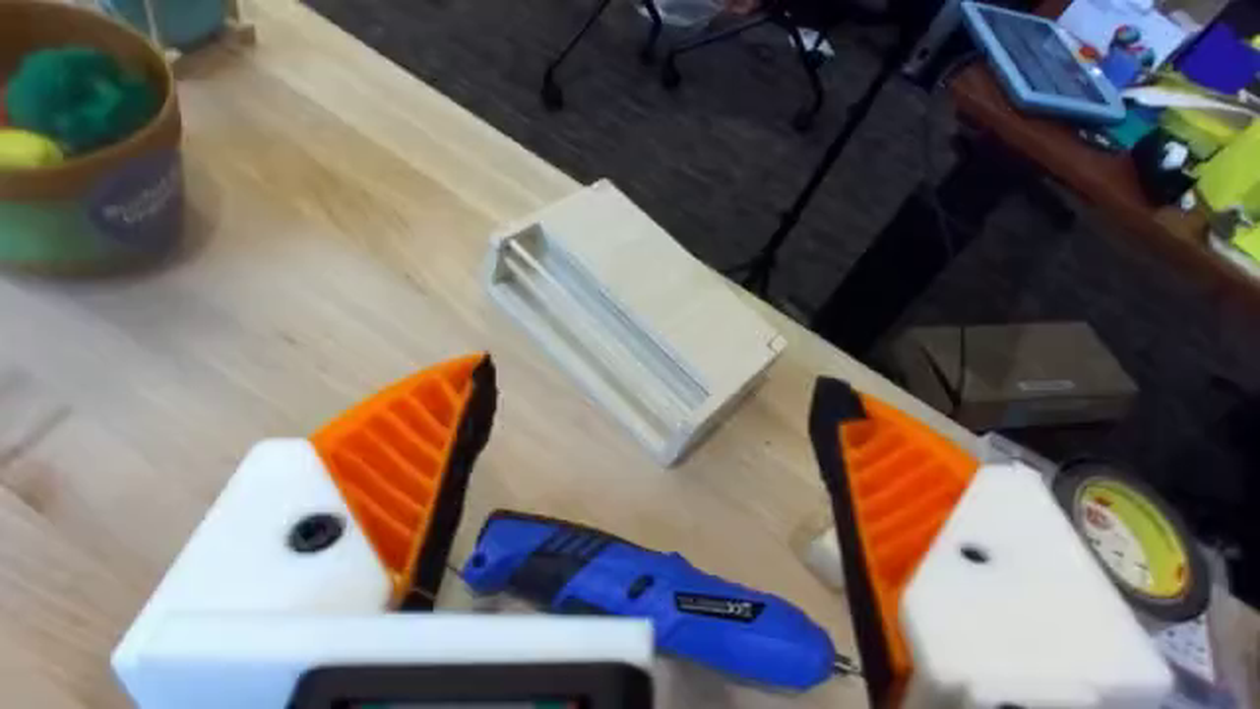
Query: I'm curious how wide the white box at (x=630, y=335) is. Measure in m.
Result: 0.122 m.
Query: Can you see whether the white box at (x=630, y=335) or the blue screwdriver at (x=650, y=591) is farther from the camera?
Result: The white box.
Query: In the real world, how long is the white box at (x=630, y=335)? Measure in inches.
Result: 7.3 in.
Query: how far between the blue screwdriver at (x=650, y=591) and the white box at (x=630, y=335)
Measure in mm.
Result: 170 mm.
